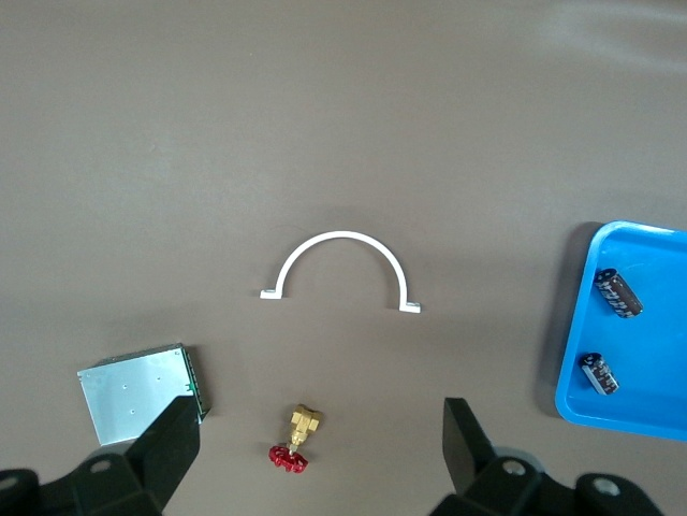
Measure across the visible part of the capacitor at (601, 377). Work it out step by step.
Real size ≈ 5.5 cm
Edges: (586, 354), (611, 392)
Size in pixels = √((611 − 586)² + (392 − 354)²) = 45 px
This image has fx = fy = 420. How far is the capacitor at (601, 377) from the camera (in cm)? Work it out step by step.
Distance from the camera = focal length × real size ÷ size in pixels = 420 × 5.5 ÷ 45 = 51.3 cm
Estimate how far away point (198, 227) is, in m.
0.523
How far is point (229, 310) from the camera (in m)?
0.534
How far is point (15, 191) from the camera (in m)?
0.513
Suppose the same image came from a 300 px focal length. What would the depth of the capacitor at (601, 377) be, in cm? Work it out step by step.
Distance from the camera = focal length × real size ÷ size in pixels = 300 × 5.5 ÷ 45 = 36.7 cm
